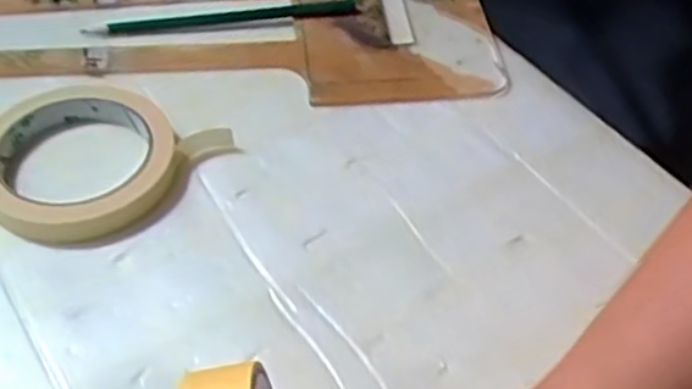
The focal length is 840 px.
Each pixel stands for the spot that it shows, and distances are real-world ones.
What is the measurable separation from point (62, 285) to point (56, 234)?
0.095 feet

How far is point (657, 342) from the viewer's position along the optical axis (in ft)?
0.927

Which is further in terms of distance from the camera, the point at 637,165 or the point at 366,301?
the point at 637,165

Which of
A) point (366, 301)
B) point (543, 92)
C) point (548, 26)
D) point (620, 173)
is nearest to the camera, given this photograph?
point (366, 301)

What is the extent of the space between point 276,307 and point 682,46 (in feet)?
4.792

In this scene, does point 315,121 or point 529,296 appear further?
point 315,121

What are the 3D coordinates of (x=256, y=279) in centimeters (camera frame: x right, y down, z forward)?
(-4.3, 4.1, 40.5)

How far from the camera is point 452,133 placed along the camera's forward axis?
0.477 m

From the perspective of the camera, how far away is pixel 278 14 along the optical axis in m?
0.541

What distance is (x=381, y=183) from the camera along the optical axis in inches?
17.74

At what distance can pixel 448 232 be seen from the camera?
431 mm

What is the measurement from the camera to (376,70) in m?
0.504

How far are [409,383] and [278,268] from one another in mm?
87

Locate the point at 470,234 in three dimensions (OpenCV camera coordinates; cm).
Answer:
(6.4, 2.1, 42.9)

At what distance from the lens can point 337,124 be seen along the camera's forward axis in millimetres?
479

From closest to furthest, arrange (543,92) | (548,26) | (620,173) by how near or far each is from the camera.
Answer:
(620,173) → (543,92) → (548,26)

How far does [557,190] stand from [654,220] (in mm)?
52

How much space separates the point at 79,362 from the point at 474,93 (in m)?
0.268

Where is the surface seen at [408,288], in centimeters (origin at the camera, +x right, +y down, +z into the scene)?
(3.0, 4.5, 40.6)

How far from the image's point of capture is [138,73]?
505mm

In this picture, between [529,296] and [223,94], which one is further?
[223,94]

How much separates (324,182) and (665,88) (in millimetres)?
1338

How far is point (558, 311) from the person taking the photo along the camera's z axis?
0.399m
